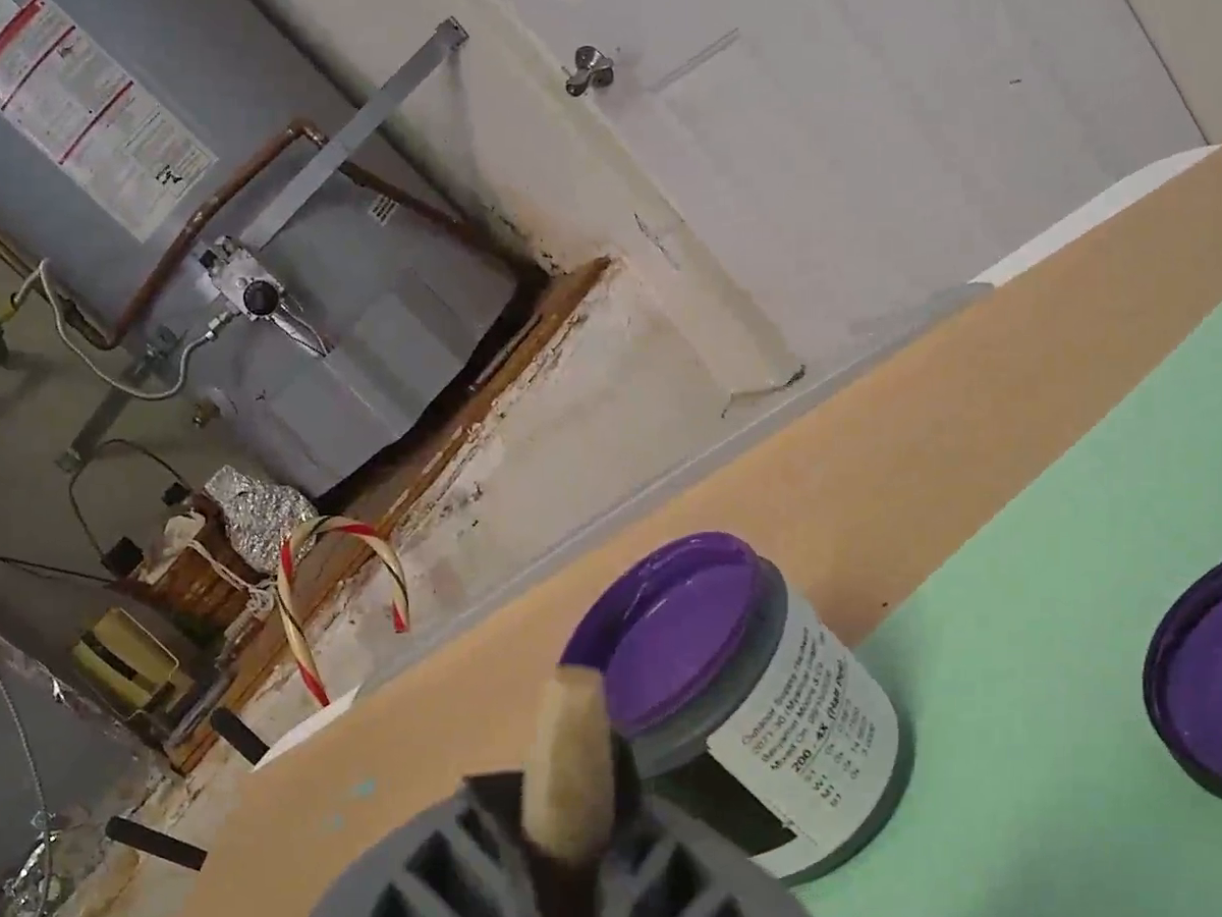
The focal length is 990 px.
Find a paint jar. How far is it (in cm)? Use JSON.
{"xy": [753, 719], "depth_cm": 24.1}
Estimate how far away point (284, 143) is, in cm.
158.5
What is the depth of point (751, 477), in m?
0.447
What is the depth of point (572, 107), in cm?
157.6
